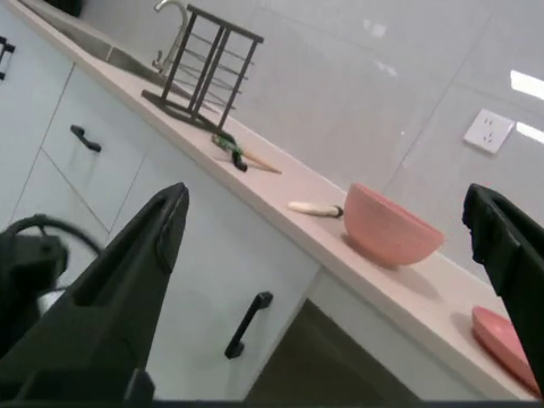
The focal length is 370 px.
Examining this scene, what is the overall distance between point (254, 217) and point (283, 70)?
89.8 centimetres

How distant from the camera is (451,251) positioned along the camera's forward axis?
0.89 metres

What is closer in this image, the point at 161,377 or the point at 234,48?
the point at 161,377

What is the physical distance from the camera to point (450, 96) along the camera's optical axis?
92.8 centimetres

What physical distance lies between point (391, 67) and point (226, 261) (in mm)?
807

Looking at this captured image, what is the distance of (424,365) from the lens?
350 mm

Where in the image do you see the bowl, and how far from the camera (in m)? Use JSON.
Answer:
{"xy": [391, 227], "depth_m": 0.437}

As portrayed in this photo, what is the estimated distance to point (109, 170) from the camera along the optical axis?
728 mm

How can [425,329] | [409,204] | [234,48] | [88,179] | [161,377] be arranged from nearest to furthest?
[425,329], [161,377], [88,179], [409,204], [234,48]

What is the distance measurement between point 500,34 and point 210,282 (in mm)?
917

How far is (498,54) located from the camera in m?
0.87

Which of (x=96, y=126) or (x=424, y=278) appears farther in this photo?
(x=96, y=126)

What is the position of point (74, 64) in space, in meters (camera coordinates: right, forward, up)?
(-0.441, 0.861, 0.314)

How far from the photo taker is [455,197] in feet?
2.94

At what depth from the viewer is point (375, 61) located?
1.06 metres

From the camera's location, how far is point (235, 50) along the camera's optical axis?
1415 mm

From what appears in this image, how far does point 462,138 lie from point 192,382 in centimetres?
81.9

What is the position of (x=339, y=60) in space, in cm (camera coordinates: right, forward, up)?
(21.2, 113.6, 44.7)
